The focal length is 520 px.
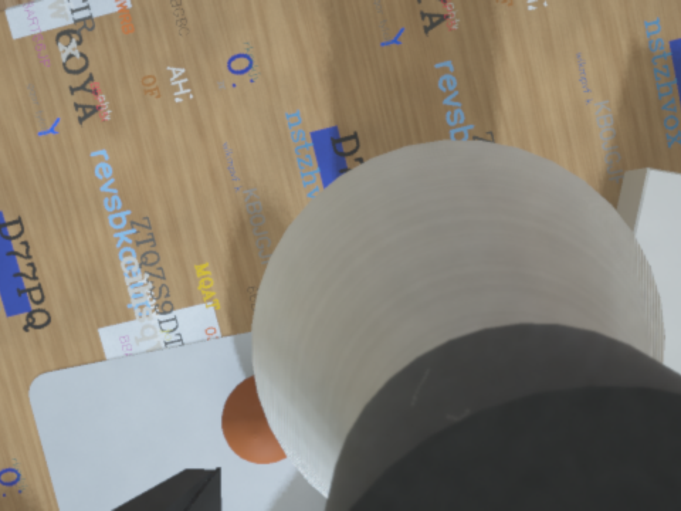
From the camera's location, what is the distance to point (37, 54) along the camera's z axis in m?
0.230

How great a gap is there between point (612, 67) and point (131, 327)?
23.4cm

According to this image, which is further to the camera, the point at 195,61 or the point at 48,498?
the point at 48,498

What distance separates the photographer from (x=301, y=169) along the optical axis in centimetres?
22.3

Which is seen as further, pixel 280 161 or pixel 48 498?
pixel 48 498

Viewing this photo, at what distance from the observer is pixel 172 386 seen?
0.780ft

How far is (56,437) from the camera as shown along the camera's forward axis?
24.6 cm

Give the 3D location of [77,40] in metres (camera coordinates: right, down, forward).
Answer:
(-0.111, -0.091, 0.228)

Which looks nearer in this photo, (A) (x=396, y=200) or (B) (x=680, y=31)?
(A) (x=396, y=200)

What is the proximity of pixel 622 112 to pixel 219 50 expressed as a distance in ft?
0.559

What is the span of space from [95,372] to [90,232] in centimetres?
6.3

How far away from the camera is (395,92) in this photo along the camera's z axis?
0.708 ft

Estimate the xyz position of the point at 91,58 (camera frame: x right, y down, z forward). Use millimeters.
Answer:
(-105, -83, 228)

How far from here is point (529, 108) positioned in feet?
0.691

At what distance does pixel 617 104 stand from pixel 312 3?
0.437ft

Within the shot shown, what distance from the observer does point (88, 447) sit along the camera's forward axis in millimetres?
244

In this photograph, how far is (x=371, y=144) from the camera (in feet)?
0.718
